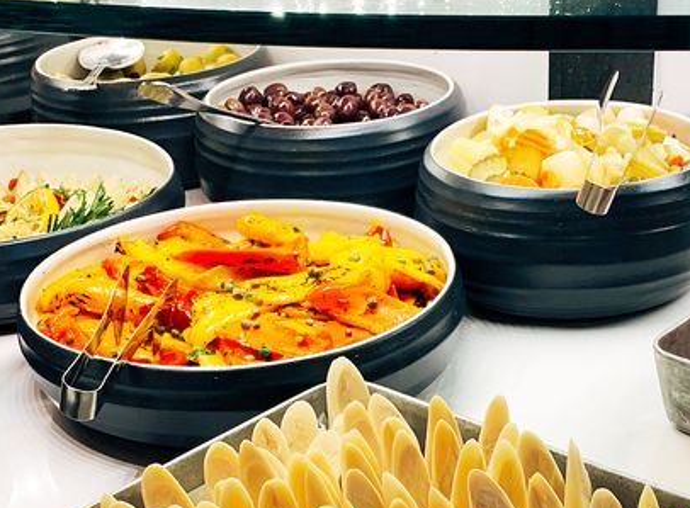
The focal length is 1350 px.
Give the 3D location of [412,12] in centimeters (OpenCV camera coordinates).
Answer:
(2, -7, 37)

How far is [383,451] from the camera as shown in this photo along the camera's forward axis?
3.24 ft

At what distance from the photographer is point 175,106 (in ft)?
5.66

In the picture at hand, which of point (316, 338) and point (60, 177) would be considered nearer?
point (316, 338)

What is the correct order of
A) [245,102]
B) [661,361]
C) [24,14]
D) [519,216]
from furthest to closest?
1. [245,102]
2. [519,216]
3. [661,361]
4. [24,14]

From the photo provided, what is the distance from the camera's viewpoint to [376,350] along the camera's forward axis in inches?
45.3

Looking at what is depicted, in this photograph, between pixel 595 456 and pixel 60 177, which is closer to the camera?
pixel 595 456

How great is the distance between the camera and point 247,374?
1127 millimetres

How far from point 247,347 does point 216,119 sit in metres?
0.47

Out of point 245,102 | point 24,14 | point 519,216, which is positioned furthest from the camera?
point 245,102

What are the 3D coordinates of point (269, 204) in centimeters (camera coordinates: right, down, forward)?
(-8, -5, 145)

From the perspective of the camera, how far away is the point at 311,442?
1.05m

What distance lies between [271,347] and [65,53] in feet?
2.72

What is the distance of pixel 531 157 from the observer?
1.39m

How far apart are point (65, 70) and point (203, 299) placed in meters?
0.71

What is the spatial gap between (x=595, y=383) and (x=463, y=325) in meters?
0.17

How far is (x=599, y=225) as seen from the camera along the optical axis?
1.28 meters

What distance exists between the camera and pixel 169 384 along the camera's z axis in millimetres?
1125

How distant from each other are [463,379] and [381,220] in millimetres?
203

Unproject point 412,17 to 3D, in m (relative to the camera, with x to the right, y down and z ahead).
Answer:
(0.02, -0.06, 0.37)

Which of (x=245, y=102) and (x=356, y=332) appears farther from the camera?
(x=245, y=102)

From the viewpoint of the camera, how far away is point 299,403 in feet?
3.57

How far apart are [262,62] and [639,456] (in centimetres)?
91
